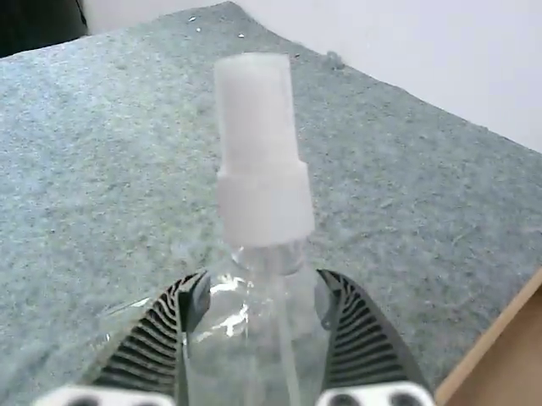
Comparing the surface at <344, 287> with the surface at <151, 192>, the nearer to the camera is the surface at <344, 287>.
